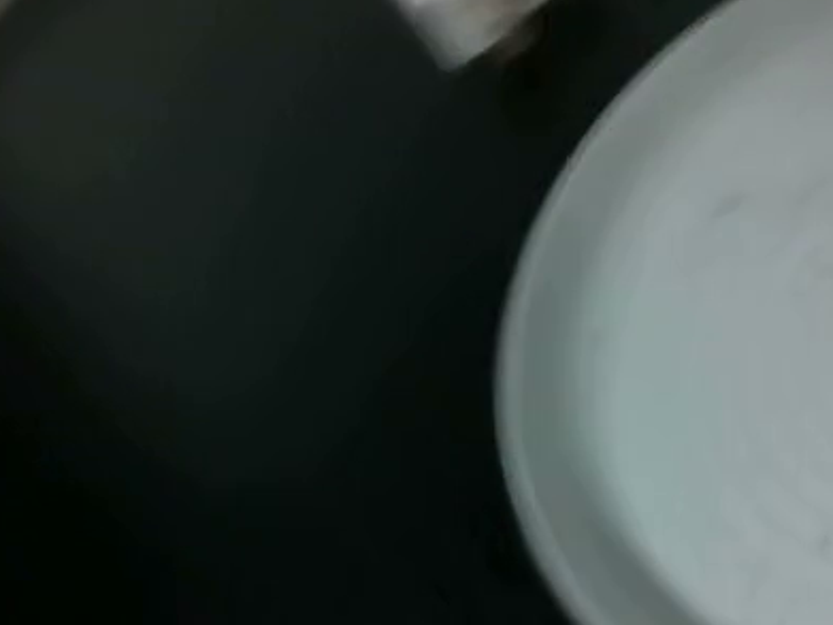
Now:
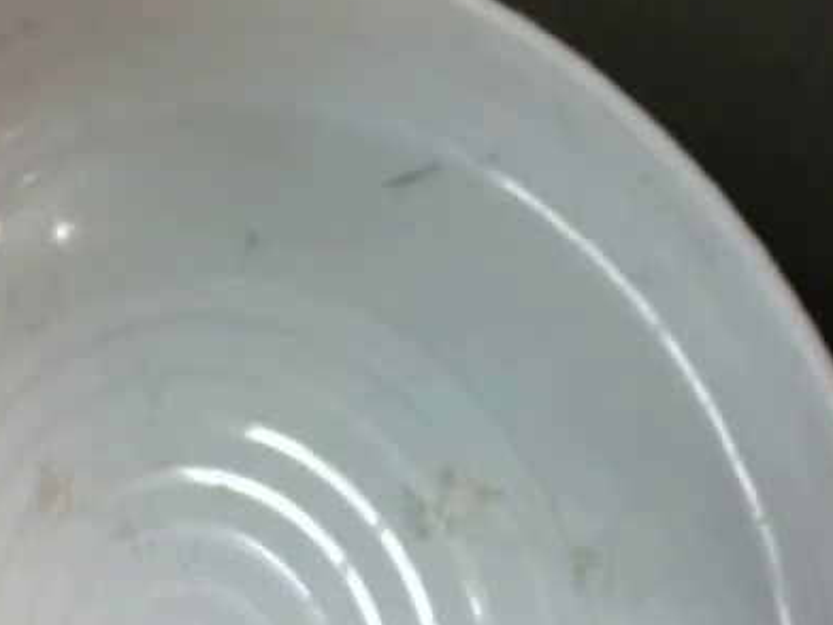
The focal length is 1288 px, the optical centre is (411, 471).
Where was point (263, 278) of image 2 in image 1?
out of view
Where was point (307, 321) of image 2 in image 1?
out of view
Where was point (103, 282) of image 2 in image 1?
out of view
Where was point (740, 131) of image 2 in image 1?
out of view
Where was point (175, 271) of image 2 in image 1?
out of view
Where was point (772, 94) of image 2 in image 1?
out of view
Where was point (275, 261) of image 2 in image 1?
out of view
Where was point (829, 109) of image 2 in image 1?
out of view
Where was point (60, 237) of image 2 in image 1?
out of view
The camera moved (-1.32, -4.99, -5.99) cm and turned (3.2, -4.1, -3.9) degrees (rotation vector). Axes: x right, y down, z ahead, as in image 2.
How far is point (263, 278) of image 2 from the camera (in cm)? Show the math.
Match in image 1: out of view, so can't triangulate
Estimated depth ~ 18.5 cm
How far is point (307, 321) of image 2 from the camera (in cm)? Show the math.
Match in image 1: out of view, so can't triangulate
Estimated depth ~ 18.4 cm
